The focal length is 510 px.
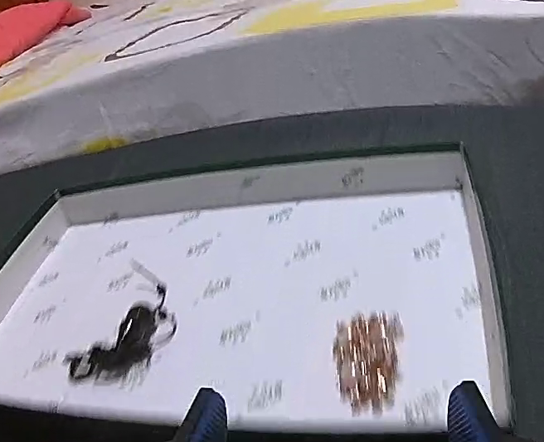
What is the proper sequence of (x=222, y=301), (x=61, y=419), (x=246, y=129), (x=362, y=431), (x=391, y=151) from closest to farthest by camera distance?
1. (x=362, y=431)
2. (x=61, y=419)
3. (x=222, y=301)
4. (x=391, y=151)
5. (x=246, y=129)

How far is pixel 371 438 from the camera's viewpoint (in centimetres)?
16.5

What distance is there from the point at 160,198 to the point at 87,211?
74 millimetres

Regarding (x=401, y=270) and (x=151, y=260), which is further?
(x=151, y=260)

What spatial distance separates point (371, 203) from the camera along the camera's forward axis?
0.338m

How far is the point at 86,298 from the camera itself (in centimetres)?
32.8

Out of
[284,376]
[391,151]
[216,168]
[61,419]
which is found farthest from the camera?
[216,168]

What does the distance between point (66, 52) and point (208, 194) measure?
80.9 centimetres

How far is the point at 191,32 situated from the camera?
0.714m

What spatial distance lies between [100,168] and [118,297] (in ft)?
0.959

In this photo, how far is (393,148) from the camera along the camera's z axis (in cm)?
32.9

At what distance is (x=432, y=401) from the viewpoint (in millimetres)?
201

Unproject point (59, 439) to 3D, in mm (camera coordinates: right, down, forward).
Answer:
(-111, 106, 225)

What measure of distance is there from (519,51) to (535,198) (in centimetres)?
23.2

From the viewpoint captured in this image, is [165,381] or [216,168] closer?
[165,381]

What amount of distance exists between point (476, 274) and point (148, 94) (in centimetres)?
47.8

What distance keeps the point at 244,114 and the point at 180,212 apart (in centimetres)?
22.2

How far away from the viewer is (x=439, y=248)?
0.931ft

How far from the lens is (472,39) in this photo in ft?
1.550

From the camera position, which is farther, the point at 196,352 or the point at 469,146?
the point at 469,146

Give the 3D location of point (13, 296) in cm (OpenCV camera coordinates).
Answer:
(-19.8, 5.2, 34.9)

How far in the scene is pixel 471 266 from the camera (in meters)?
0.265

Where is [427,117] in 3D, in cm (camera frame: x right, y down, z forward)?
(14.9, -10.4, 47.5)
